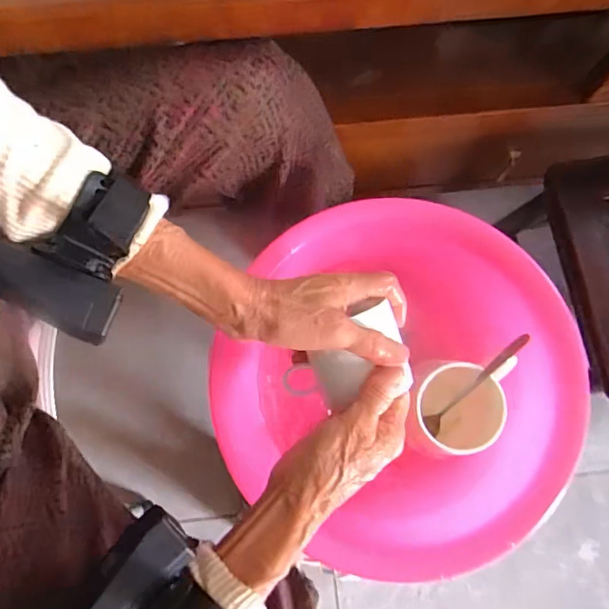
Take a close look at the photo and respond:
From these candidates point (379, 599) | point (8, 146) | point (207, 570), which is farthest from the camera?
point (379, 599)

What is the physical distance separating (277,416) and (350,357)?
17.3 cm

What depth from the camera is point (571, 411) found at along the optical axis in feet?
1.402

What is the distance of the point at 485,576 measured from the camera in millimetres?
720

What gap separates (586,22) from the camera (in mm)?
597

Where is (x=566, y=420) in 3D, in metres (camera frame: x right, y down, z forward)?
(0.224, 0.099, 0.427)

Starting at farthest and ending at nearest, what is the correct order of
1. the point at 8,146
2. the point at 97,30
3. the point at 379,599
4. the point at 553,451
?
1. the point at 379,599
2. the point at 553,451
3. the point at 97,30
4. the point at 8,146

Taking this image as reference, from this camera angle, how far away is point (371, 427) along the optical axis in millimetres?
315

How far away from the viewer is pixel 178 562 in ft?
0.909

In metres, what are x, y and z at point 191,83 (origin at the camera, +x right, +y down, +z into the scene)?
(-0.083, -0.163, 0.369)

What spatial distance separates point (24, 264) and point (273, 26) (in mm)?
253

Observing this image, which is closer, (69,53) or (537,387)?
(69,53)

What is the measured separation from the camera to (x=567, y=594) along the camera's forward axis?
0.717m

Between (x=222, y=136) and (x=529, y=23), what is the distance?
1.482 feet

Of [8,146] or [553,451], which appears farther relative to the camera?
[553,451]

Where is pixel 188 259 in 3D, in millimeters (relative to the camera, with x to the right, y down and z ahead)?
(-70, -27, 301)

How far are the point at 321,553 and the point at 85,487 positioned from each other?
196mm

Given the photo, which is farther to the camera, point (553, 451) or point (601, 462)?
point (601, 462)

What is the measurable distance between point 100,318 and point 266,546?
0.165m

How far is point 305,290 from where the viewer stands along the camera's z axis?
33.1 centimetres

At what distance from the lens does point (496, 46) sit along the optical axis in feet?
1.956

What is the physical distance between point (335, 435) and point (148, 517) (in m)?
0.118

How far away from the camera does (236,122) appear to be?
0.388 metres
